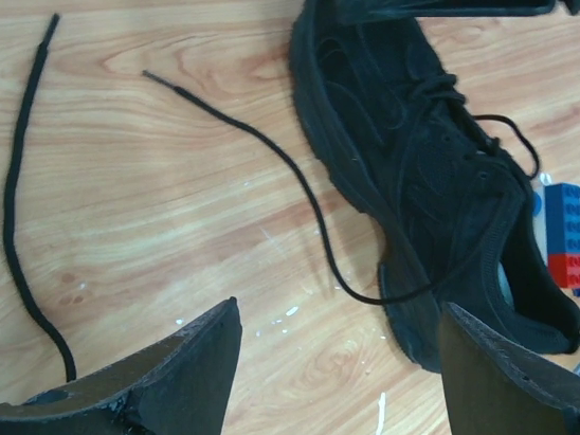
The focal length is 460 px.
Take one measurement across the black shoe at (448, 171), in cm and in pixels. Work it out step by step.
True size ≈ 10.2 cm
Endpoints: (356, 207), (503, 151)
Apparent size = √((503 - 356)² + (207 - 151)²) = 157 px
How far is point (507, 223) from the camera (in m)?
0.260
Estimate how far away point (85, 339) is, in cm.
22.1
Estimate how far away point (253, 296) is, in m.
0.275
